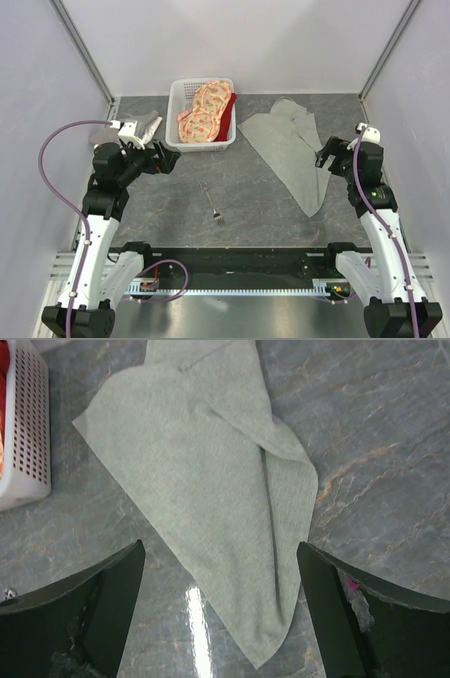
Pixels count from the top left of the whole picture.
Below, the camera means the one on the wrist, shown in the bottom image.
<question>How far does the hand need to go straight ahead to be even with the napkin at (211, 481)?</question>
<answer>~20.3 centimetres</answer>
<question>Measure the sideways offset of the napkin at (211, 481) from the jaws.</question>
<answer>1.4 centimetres to the left</answer>
